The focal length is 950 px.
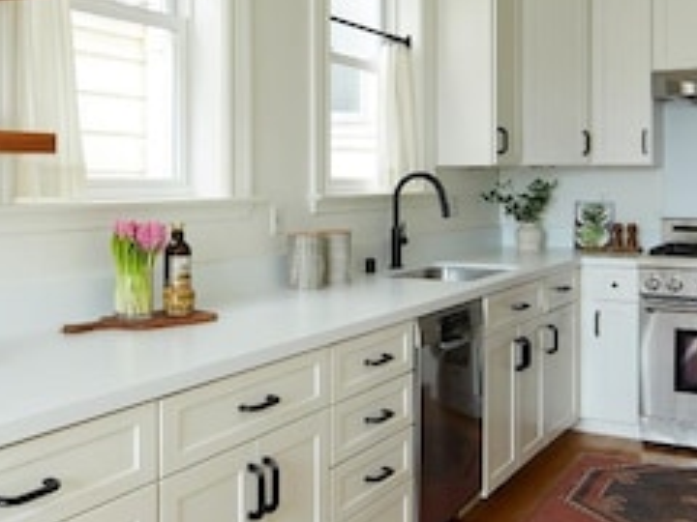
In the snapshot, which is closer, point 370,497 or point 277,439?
point 277,439

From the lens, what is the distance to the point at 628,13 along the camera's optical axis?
4.77m

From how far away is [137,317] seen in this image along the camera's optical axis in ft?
8.06

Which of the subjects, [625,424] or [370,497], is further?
[625,424]

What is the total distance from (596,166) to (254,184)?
2.55 metres

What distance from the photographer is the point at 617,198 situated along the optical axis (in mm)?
5180

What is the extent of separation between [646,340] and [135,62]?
2.82 meters

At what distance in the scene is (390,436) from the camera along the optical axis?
284 centimetres

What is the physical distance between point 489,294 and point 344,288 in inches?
20.9

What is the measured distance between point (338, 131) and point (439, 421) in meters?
1.40

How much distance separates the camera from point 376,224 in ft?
13.1

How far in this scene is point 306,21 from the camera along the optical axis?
340 cm

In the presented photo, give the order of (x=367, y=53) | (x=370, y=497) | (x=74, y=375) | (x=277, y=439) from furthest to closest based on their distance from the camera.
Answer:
(x=367, y=53), (x=370, y=497), (x=277, y=439), (x=74, y=375)

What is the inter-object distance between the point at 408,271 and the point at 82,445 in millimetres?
2476

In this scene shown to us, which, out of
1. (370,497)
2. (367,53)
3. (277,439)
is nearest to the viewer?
(277,439)

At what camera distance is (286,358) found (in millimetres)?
2292

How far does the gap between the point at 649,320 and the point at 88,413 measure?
3.39 m

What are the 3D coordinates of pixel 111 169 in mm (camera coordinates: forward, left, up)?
(2781, 704, 274)

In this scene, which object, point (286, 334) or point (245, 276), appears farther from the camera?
point (245, 276)

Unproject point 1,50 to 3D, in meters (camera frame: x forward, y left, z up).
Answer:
(2.20, 0.83, 0.50)

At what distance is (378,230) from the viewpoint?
4.00 meters

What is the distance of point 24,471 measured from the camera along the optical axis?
1.60m

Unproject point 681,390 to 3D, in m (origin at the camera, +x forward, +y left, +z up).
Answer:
(4.52, -1.50, -0.56)
